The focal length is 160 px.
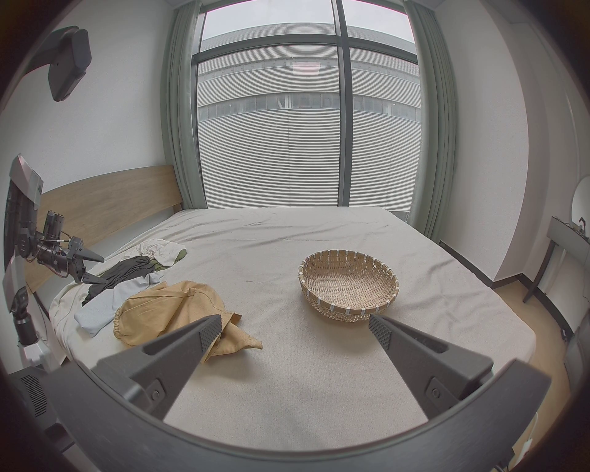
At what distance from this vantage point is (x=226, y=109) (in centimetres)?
115.8

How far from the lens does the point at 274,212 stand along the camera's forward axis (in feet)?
4.049

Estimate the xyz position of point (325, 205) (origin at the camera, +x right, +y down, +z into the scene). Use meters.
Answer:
(0.305, -0.306, 1.527)

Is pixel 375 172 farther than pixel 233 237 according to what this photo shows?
Yes

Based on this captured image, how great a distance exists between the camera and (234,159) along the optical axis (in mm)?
1346

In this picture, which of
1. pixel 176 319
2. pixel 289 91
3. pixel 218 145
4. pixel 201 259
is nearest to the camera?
pixel 176 319

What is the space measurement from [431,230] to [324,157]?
1300mm

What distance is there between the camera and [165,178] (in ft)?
3.834

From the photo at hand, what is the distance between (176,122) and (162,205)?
2.537 feet

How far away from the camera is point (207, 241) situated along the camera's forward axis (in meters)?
0.779

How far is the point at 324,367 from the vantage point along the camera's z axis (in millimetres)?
256

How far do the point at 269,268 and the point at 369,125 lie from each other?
140.0cm

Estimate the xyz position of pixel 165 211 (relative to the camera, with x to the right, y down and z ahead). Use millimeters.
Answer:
(-1244, -242, 1270)

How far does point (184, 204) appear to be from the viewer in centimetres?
141.9

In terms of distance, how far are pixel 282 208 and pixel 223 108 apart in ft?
3.643

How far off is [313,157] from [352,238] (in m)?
0.925

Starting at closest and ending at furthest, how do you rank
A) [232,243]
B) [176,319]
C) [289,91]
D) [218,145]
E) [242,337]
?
1. [242,337]
2. [176,319]
3. [232,243]
4. [289,91]
5. [218,145]

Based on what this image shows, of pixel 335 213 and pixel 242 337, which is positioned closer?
pixel 242 337

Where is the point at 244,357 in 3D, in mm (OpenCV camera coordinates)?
(-106, 255, 279)

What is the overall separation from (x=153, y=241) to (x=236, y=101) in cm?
136.1

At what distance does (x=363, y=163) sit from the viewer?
1.254m

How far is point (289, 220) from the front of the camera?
104.9 cm

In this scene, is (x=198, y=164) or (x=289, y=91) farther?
(x=198, y=164)
